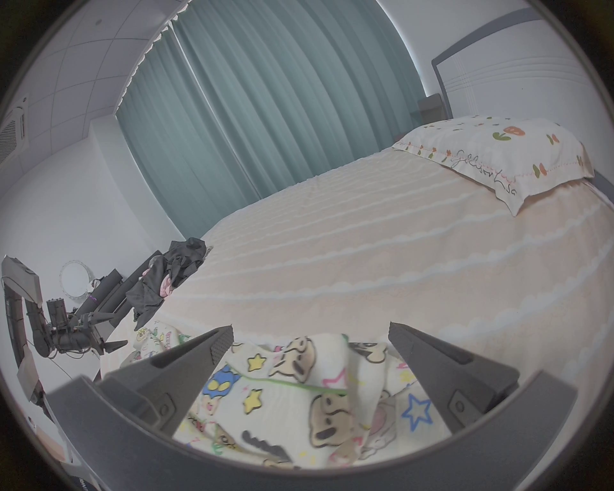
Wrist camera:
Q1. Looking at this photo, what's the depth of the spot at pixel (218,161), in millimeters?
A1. It's roughly 1429 millimeters from the lens.

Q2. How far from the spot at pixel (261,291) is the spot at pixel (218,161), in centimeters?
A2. Around 167.1 centimeters, point to point.

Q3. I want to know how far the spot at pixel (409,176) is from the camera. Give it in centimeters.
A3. About 39.4 centimeters.

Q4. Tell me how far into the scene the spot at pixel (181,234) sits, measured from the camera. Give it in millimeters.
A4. 2194 millimeters, roughly.

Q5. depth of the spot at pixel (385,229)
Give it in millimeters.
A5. I'd estimate 266 millimeters.

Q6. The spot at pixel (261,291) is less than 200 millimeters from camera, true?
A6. No

